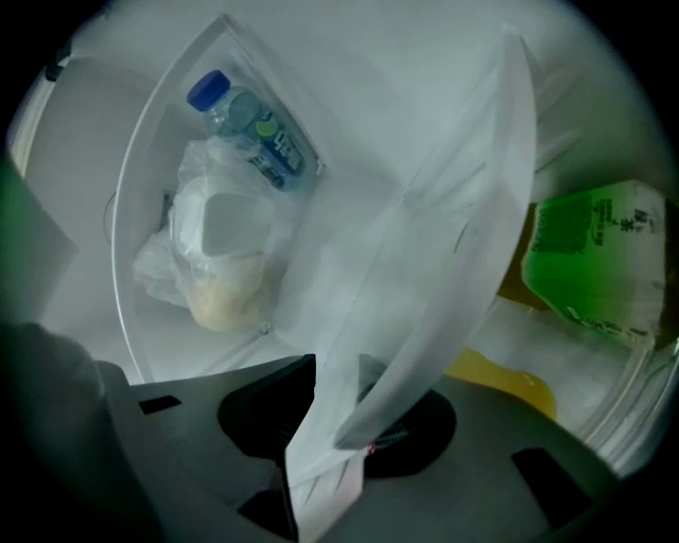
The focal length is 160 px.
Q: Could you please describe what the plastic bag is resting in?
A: It is resting in a white bin or compartment, in what looks like the inside of a fridge.
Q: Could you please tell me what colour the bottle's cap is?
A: It is blue.
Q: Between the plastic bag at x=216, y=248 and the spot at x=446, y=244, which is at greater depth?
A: The spot at x=446, y=244 is the more distant one.
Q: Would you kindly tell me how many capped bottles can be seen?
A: There is one capped bottle in view.
